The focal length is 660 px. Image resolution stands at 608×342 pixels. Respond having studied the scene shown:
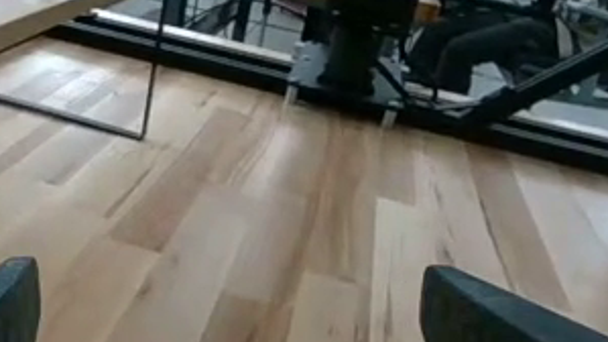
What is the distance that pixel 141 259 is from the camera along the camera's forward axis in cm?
39.3

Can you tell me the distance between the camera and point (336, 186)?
55.7cm

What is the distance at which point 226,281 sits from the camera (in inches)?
15.60

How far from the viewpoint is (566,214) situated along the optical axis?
0.615 m

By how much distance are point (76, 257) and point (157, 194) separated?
0.103 metres

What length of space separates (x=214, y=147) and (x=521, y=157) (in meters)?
0.335

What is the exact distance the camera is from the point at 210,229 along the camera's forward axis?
44.7 cm

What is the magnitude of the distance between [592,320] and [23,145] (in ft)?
1.379

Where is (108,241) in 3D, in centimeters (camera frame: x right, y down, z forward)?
(-12.4, 4.5, 40.2)

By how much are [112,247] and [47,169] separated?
0.361 feet

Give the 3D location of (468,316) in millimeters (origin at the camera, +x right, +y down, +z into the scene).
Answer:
(22, 20, 97)

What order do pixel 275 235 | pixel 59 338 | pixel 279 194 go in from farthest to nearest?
pixel 279 194, pixel 275 235, pixel 59 338

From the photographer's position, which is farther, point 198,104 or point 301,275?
point 198,104

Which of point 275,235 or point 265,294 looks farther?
point 275,235

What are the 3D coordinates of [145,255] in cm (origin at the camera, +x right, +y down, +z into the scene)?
(-9.9, 5.3, 39.9)

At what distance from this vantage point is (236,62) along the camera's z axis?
30.11 inches

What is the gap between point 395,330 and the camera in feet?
1.296

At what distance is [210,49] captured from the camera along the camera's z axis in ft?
2.614

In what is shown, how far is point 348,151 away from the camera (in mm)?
636

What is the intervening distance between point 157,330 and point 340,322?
108 millimetres

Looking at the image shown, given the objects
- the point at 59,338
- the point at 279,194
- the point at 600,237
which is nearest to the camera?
the point at 59,338

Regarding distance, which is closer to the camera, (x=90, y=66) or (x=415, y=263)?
(x=415, y=263)

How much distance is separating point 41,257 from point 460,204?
0.353 metres
